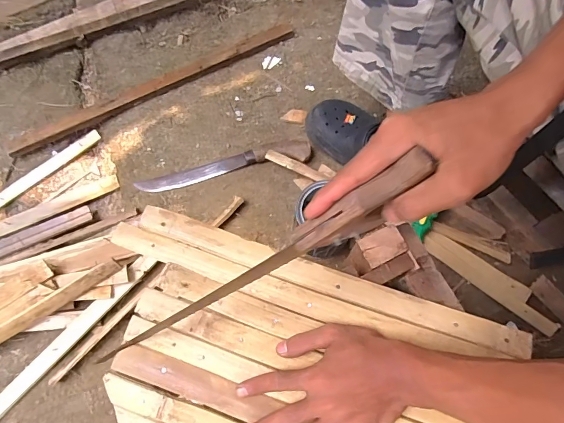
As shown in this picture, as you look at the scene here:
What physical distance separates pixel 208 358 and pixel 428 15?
1.652 ft

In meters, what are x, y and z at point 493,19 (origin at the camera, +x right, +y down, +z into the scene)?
(0.248, -0.224, 0.467)

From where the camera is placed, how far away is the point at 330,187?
0.901 ft

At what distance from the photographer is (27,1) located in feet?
3.030

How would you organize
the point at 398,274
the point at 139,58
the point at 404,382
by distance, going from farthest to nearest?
the point at 139,58
the point at 398,274
the point at 404,382

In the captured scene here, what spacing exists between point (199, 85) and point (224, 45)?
0.373 feet

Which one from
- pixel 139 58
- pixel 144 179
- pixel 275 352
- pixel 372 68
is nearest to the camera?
pixel 275 352

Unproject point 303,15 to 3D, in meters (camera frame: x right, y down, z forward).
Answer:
(0.051, -0.471, 0.951)

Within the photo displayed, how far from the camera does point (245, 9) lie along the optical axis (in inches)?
38.24

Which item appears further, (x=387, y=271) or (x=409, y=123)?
(x=387, y=271)

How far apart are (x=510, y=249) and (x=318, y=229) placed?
61.3cm

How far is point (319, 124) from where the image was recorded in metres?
0.768

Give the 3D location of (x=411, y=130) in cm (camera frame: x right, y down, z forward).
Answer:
(8.3, -5.1, 25.2)

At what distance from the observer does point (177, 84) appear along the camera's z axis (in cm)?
85.3

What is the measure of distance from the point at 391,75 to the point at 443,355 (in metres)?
0.440

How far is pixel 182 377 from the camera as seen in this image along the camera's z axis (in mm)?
396

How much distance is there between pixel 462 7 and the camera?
47.3cm

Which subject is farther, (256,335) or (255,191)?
(255,191)

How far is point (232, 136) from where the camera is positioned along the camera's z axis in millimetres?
829

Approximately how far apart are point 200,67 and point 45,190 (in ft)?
1.368

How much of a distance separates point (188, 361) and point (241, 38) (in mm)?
761

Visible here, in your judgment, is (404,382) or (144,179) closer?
(404,382)

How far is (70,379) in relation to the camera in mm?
653
